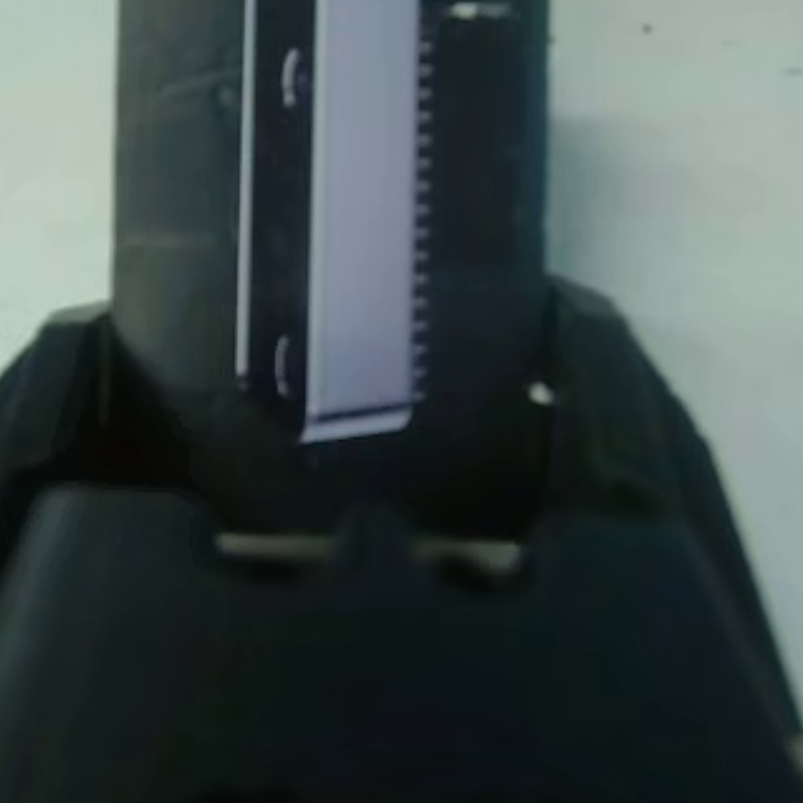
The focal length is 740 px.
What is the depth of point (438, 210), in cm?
9.2
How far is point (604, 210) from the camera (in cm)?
14.7
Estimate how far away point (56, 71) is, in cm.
17.0
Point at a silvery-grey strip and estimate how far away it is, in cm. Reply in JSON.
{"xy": [374, 92], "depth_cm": 8.9}
